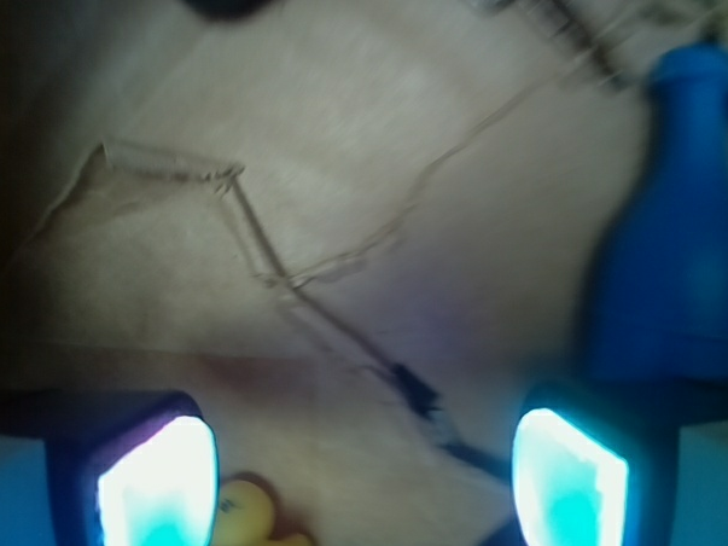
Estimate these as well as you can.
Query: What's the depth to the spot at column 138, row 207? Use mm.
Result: 103 mm.
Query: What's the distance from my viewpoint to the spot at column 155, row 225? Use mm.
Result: 104 mm.
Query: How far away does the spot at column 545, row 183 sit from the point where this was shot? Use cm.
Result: 9.7 cm.
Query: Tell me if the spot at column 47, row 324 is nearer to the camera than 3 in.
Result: No.
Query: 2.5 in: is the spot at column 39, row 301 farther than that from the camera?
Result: Yes.
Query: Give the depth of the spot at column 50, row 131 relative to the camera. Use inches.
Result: 4.0 in.
